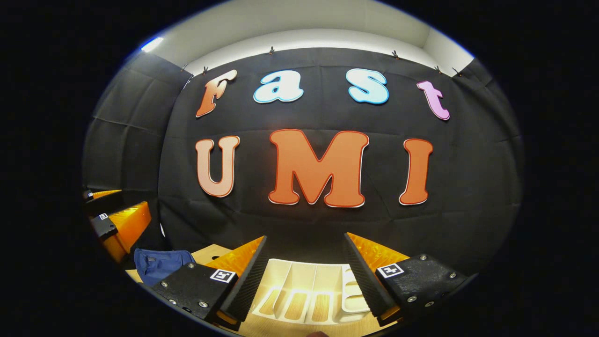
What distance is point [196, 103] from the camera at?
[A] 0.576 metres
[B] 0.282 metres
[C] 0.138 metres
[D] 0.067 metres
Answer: [A]
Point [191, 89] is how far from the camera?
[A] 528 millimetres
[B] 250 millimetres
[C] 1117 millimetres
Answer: [A]
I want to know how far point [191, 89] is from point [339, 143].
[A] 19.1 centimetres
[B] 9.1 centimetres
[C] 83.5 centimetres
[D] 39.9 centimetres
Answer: [C]
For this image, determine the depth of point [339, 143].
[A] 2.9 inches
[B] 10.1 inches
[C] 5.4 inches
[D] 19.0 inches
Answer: [D]
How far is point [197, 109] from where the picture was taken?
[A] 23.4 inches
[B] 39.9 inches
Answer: [A]
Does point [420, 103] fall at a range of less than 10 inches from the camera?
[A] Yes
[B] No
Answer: [B]
